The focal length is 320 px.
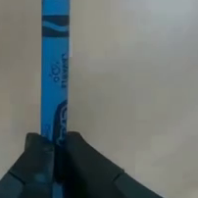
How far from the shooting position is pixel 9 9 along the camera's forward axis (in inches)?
4.32

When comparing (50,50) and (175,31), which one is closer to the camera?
(50,50)

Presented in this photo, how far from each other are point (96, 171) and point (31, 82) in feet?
0.17

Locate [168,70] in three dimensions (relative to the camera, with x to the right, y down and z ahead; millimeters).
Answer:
(26, -11, 131)

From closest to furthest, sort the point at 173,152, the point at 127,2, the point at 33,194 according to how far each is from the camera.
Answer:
the point at 33,194 < the point at 127,2 < the point at 173,152

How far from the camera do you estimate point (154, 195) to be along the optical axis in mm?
69

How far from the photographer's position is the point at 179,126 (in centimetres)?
13.9

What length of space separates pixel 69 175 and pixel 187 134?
2.84 inches

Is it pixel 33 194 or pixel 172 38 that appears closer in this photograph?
pixel 33 194

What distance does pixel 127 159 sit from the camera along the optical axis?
137 mm

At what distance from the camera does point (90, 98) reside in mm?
126

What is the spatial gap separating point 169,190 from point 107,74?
59 mm

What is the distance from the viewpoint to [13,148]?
123mm

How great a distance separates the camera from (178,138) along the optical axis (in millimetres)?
140

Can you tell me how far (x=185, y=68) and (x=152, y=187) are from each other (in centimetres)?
5.2

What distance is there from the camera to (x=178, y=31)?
5.04 inches

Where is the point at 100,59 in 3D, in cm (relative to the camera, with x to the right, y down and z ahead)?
(0.0, -1.5, 12.3)
